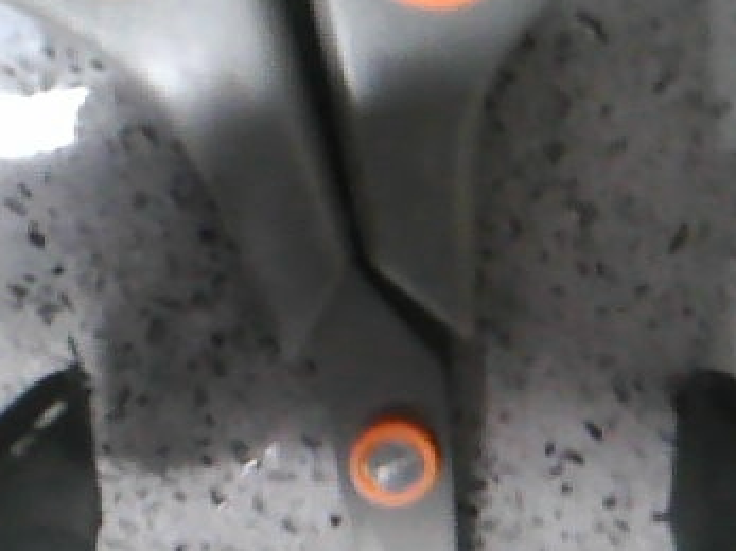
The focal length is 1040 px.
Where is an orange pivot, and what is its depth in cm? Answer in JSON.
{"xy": [395, 460], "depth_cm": 12.3}
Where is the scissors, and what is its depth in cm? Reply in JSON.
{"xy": [329, 102], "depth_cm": 11.5}
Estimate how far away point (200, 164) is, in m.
0.114
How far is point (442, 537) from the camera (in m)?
0.129
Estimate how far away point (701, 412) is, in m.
0.110
